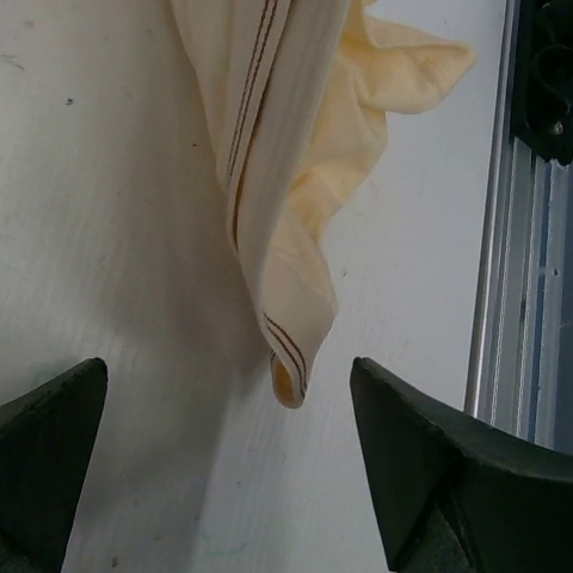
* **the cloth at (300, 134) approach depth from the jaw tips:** 1.2 cm
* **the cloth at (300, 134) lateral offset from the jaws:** 1.8 cm right
